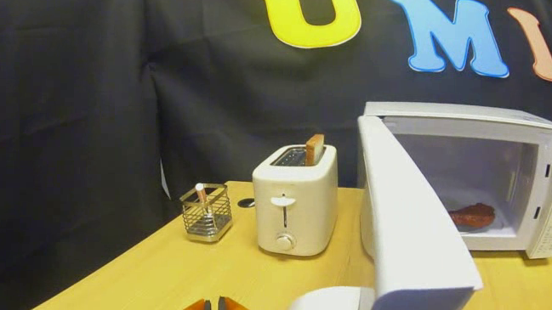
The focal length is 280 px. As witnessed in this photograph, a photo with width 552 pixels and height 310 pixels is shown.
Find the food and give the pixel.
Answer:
(472, 216)

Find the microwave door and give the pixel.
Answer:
[410,249]

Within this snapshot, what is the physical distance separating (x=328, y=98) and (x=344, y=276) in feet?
1.860

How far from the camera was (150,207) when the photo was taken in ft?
2.787

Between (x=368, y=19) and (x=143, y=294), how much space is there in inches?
36.03

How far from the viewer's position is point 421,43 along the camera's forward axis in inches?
25.61

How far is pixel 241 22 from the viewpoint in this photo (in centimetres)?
78.3

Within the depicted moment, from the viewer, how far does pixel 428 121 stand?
0.326 m

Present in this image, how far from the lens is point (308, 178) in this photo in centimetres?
39.8

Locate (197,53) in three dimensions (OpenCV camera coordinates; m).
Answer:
(-0.234, -0.390, 0.831)

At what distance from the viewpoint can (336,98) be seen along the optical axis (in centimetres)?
77.4

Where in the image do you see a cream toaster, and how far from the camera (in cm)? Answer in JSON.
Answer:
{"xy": [295, 200], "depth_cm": 40.3}

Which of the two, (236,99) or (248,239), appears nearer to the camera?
(248,239)

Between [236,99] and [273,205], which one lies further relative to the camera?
[236,99]

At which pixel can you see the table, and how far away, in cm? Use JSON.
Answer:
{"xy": [142, 283], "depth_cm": 37.2}

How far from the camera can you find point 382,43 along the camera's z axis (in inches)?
27.26

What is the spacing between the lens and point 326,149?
53.0 cm

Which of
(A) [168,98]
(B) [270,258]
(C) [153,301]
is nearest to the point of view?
(C) [153,301]

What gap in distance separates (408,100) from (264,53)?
44.0 centimetres

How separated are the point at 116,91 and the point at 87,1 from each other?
1.283ft

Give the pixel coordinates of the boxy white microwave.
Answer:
(516, 172)

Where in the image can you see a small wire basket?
[207,212]

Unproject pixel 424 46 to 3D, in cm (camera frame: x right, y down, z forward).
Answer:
(43.6, -36.2, 64.9)
